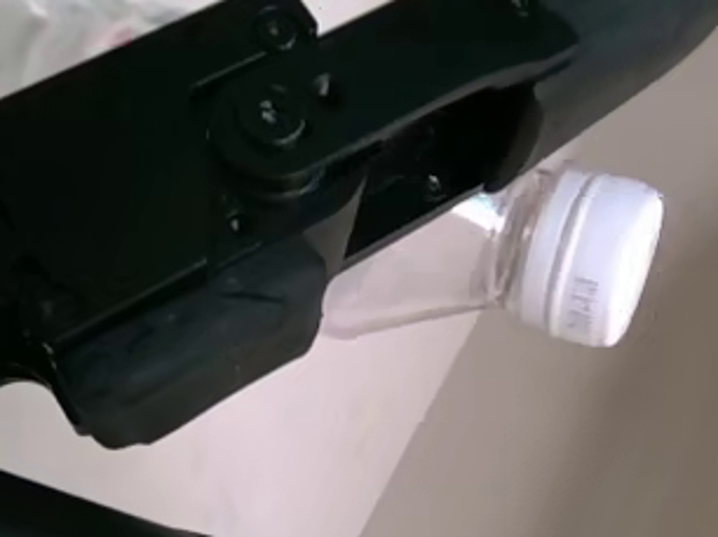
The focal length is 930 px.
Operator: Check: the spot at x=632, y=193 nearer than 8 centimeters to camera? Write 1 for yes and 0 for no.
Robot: 0
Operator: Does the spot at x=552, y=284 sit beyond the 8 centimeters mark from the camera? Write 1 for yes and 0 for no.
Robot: 1
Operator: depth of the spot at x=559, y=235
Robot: Around 15.9 centimeters.
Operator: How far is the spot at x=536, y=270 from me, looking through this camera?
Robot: Around 16.1 centimeters.
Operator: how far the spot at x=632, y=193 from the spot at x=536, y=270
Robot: Around 2.1 centimeters.
